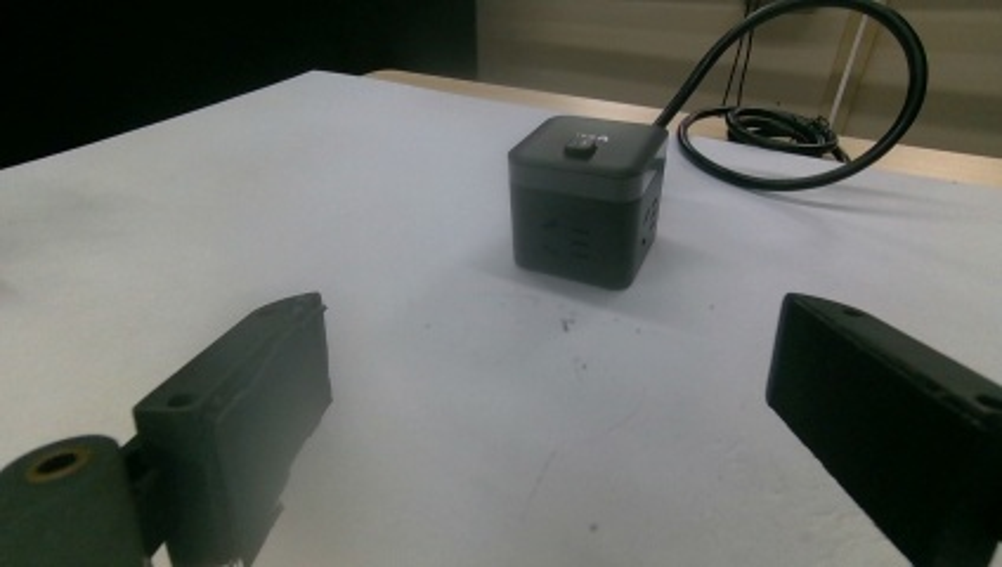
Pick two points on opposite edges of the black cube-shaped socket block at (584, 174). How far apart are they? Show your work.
True size ≈ 7.6 cm
Edge pixels: (572, 278), (591, 119)
Apparent size = sqrt((591 - 572)^2 + (278 - 119)^2) = 160 px
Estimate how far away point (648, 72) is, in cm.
143.1
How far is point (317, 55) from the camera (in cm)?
88.4
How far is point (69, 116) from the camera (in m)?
0.616
